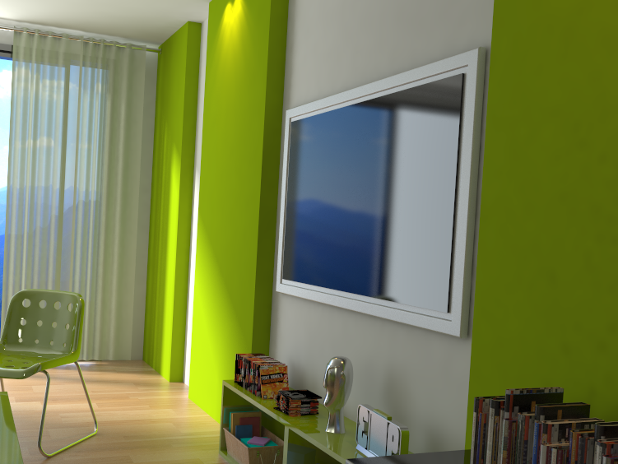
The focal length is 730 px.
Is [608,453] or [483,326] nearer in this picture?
[608,453]

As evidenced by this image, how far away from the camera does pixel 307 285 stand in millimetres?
3450

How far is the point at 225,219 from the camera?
4.34m

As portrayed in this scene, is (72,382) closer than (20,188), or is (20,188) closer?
(72,382)

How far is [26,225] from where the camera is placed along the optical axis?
554 cm

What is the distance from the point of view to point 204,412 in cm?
448

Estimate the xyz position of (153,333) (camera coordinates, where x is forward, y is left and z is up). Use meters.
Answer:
(5.79, 1.25, -0.82)

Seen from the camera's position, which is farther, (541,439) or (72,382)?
(72,382)

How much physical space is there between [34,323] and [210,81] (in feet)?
6.24

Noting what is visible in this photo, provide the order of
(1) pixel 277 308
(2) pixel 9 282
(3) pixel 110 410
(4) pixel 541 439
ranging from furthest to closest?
(2) pixel 9 282, (3) pixel 110 410, (1) pixel 277 308, (4) pixel 541 439

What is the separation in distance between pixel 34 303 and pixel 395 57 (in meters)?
2.38

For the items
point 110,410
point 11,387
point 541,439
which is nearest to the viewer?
point 541,439

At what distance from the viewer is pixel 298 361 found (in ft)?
11.7

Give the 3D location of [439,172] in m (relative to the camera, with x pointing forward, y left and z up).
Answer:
(2.54, -0.45, 0.20)

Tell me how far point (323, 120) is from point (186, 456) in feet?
5.86

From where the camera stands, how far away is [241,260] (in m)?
4.05

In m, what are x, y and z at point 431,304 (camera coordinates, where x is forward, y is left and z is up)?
(2.54, -0.42, -0.25)

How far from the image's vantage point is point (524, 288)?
2.04 m

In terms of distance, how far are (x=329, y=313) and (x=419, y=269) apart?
30.3 inches

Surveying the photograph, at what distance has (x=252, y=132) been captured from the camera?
13.1 ft

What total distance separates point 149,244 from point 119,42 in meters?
1.68

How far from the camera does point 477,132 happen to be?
94.2 inches

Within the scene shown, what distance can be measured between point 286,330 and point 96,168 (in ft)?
9.12
